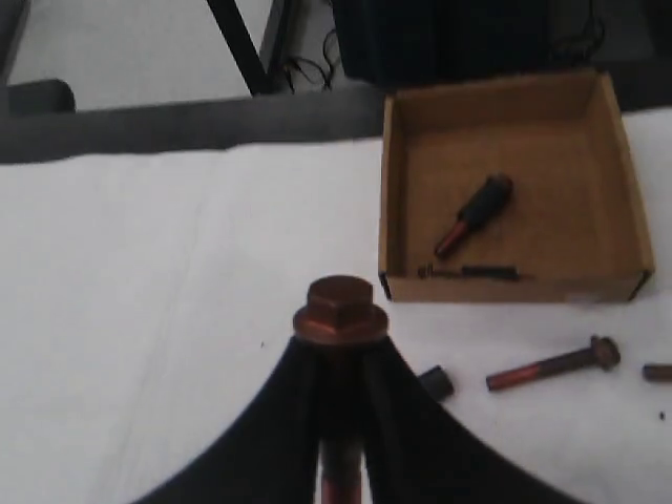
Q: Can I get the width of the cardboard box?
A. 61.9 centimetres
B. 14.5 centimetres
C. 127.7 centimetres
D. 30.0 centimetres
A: B
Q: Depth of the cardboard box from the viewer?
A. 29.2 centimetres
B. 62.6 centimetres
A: A
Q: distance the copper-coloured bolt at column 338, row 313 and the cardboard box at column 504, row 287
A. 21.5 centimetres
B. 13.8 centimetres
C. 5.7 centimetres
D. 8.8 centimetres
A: A
